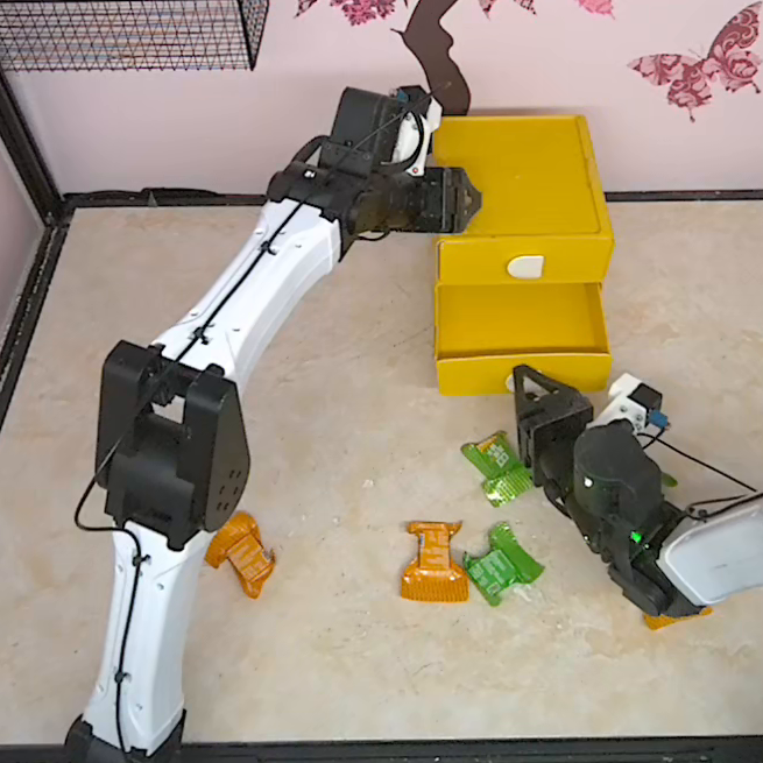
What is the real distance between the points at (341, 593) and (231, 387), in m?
0.415
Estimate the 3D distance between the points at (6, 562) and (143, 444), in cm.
43.7
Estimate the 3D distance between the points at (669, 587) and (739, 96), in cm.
72.4
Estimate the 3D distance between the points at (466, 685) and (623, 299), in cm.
52.7
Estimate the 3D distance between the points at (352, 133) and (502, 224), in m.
0.232
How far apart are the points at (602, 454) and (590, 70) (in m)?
0.612
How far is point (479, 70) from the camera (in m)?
1.137
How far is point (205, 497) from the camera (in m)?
0.566
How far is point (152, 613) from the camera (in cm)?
60.7
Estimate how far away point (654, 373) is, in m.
1.040
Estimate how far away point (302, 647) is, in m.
0.842
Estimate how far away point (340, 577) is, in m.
0.888
